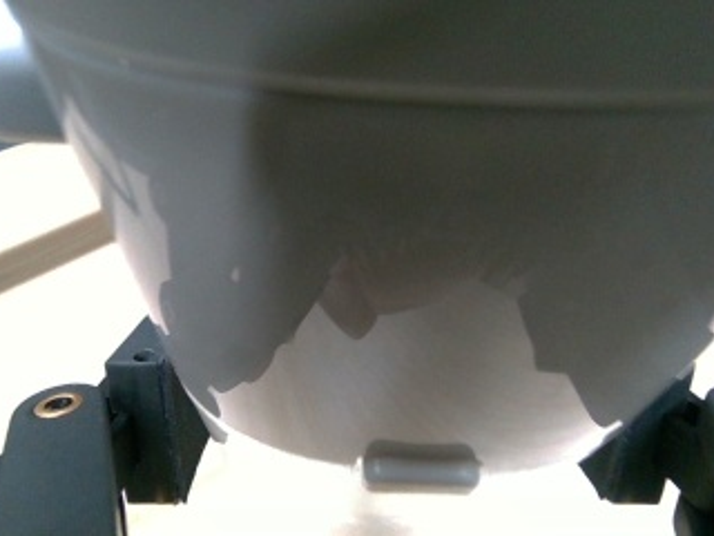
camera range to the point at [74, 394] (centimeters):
7
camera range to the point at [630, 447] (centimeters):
8
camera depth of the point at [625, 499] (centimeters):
8
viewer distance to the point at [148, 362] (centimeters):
7
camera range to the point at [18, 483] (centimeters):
5
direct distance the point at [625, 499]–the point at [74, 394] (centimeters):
9
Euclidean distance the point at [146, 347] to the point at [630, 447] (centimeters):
8
